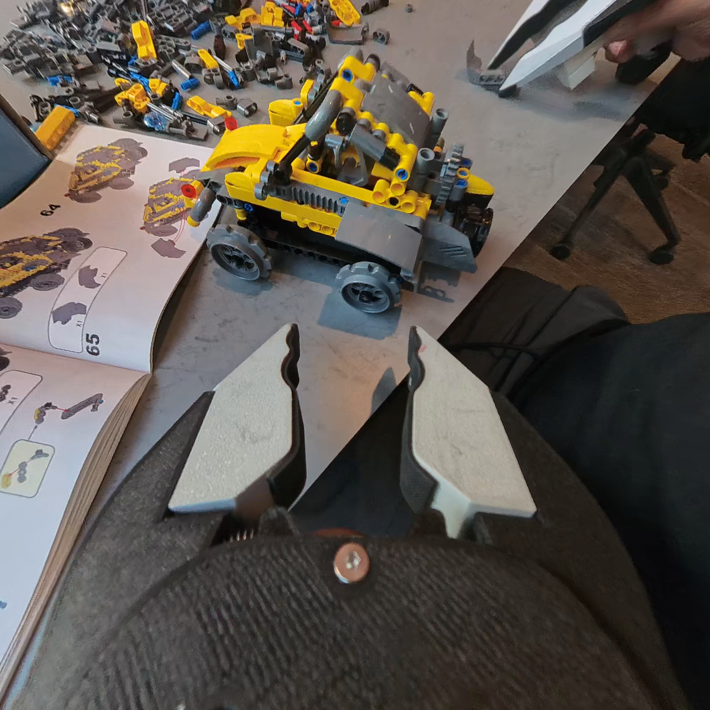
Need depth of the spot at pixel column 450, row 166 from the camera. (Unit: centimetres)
14.7
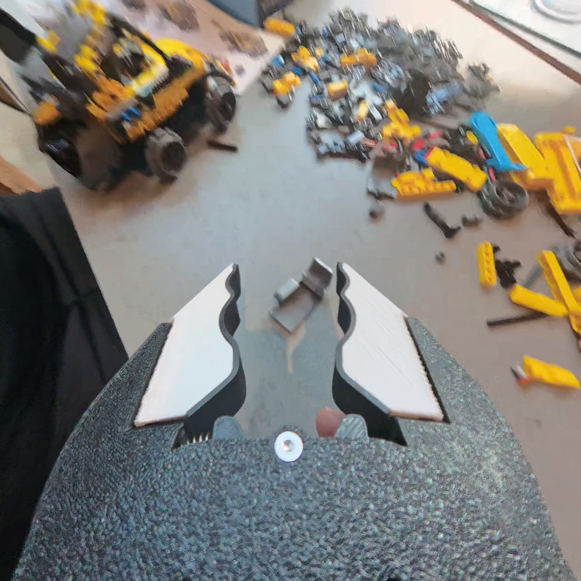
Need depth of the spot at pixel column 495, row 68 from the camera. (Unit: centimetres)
31.1
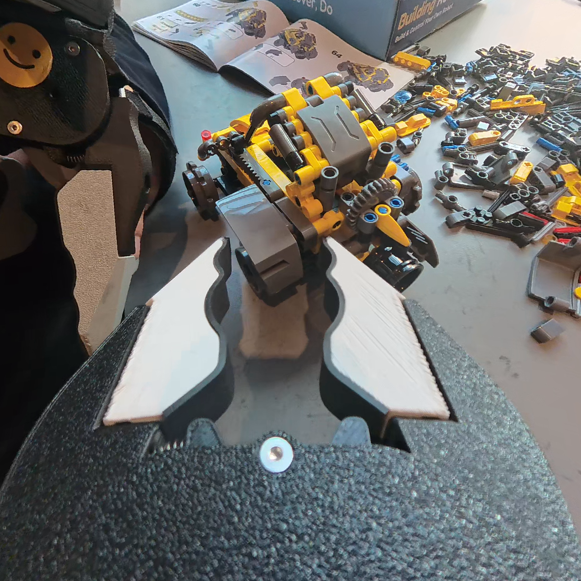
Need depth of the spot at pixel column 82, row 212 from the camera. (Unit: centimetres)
12.9
